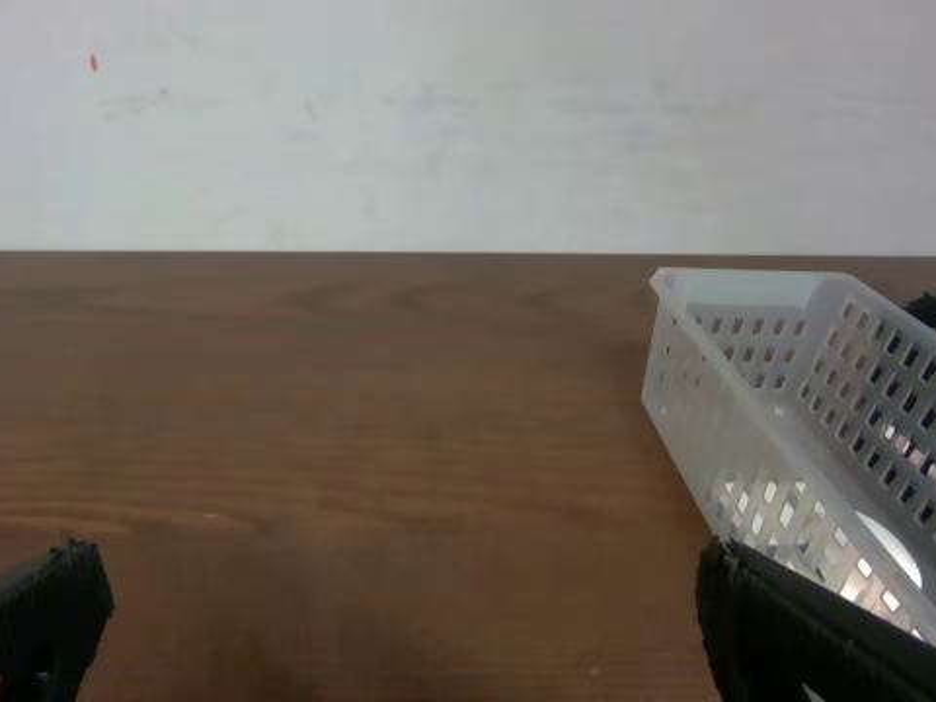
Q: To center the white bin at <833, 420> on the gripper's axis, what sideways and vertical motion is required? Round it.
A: right by 0.27 m, then down by 0.13 m
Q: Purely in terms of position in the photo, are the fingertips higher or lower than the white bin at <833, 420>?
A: lower
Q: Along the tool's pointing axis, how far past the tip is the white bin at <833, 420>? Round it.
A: approx. 0.25 m
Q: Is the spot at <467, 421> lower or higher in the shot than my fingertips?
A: higher
